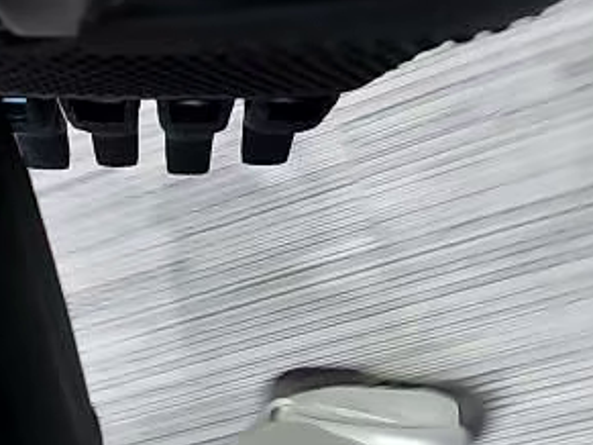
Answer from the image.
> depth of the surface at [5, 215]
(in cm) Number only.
5.6
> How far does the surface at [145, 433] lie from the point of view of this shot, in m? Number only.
0.595
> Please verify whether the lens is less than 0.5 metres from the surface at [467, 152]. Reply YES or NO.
NO.
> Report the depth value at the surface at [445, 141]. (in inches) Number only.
25.8
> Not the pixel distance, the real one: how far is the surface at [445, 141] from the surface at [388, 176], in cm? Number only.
6.1
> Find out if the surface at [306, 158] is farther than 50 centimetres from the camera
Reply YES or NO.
YES.
